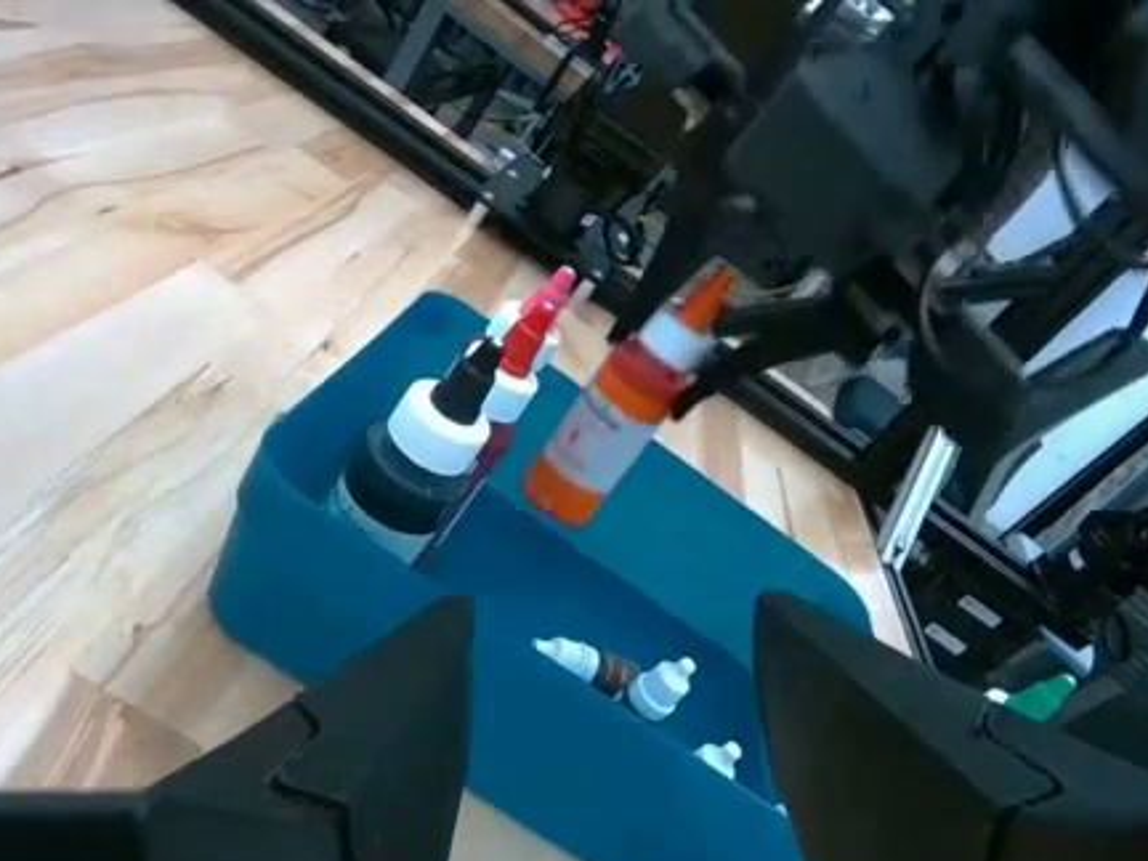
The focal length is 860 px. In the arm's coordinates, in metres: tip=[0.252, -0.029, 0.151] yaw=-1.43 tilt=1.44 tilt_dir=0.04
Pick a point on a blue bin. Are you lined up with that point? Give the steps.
Blue bin: pixel (378, 546)
Spot straight below the gripper: below the image
Offset right in the image ≈ -0.011 m
Offset up in the image ≈ 0.114 m
Image right, in the arm's axes = (cos(yaw), sin(yaw)) = (cos(-1.43), sin(-1.43)) = (0.140, -0.990)
Image up, in the arm's axes = (-sin(yaw), cos(yaw)) = (0.990, 0.140)
Move = offset right · image right + offset up · image up = -0.011 · (0.140, -0.990) + 0.114 · (0.990, 0.140) = (0.111, 0.027) m
Target = tip + move = (0.252, -0.029) + (0.111, 0.027) = (0.363, -0.002) m
Distance to move = √(0.111² + 0.027²) = 0.114 m
Lined up (within 0.02 m)? 0.114 ≥ 0.02, so no
